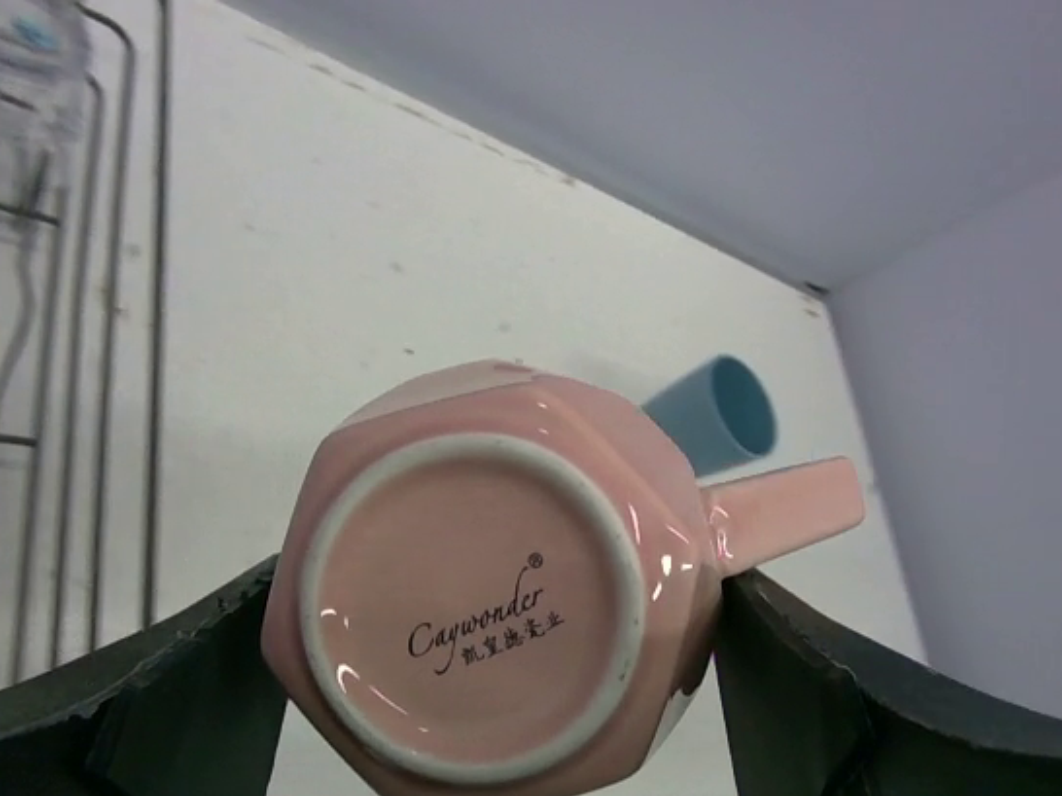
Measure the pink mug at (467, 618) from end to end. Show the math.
Real span ≈ 6.8 cm
Opposite edges: (345, 755), (646, 419)
Apparent span = √((646 - 345)² + (755 - 419)²) = 451 px
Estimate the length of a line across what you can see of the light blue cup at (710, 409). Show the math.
Real span ≈ 7.2 cm
Opposite edges: (687, 374), (745, 461)
Apparent span = √((745 - 687)² + (461 - 374)²) = 105 px
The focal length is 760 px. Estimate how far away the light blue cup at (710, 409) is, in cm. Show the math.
Depth = focal length × real span / apparent span = 760 × 7.2 / 105 = 52.1 cm
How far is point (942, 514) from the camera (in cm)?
87.5
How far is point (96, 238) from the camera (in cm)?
37.5
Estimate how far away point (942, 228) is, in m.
0.900
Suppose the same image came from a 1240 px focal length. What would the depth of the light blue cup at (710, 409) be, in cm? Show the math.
Depth = focal length × real span / apparent span = 1240 × 7.2 / 105 = 85.0 cm
